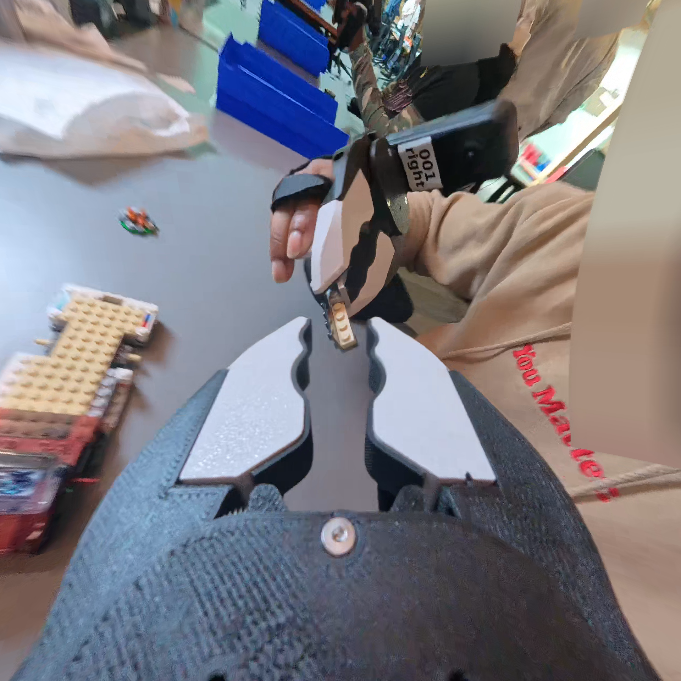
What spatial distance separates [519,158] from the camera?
224.0 cm

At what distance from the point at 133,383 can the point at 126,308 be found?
0.064 meters

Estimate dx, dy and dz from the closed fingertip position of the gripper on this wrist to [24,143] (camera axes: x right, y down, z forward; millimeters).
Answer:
(-319, -190, 145)

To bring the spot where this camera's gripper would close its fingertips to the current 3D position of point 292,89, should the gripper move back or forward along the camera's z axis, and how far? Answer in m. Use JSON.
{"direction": "forward", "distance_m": 0.576}

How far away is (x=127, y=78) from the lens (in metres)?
0.399

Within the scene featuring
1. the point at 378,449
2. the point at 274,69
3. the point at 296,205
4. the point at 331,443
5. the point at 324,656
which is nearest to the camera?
the point at 324,656

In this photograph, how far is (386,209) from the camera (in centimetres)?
21.4

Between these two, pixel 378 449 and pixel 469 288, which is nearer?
pixel 378 449

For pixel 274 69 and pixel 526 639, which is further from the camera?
pixel 274 69

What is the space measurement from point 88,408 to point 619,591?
353mm

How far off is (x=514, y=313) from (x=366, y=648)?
30.8 centimetres

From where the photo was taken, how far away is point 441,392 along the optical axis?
86 mm

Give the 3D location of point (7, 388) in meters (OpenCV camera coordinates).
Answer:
(-0.210, 0.030, 0.180)

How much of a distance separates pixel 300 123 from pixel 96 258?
52.2 centimetres

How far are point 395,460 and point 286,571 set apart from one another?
32 millimetres

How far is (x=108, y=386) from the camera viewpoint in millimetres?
208

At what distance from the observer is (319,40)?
1.177 meters

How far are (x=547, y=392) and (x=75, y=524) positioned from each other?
1.126 feet

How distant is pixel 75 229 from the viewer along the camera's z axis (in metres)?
0.280

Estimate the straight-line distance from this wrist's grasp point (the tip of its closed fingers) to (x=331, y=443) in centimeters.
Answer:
18.0

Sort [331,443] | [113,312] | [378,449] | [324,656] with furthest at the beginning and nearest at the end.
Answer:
[331,443] → [113,312] → [378,449] → [324,656]

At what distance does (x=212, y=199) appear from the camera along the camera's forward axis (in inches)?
15.85

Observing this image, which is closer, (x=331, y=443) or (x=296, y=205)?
(x=296, y=205)

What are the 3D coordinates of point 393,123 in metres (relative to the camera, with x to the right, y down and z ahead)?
(0.176, -0.719, 0.946)

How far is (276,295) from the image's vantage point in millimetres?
361

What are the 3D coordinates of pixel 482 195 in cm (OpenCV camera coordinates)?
(103.6, -105.9, 208.3)

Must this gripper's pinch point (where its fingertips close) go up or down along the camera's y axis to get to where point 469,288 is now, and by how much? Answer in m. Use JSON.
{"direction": "up", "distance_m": 0.062}
